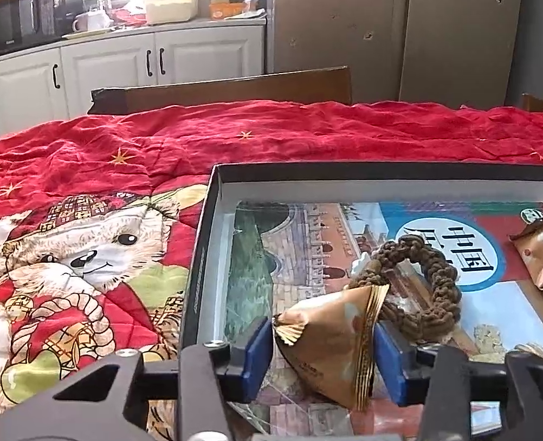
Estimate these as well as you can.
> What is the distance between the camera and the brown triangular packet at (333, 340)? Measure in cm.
Around 15.2 cm.
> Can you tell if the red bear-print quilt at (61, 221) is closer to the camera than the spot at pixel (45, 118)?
Yes.
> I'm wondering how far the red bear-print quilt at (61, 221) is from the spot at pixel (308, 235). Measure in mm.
Somewhere around 199 mm.
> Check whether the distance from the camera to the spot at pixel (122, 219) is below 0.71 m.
Yes.
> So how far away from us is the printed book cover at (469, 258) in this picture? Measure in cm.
24.1 cm from the camera.
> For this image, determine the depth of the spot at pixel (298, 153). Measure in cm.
Roughly 38.5 cm from the viewpoint.
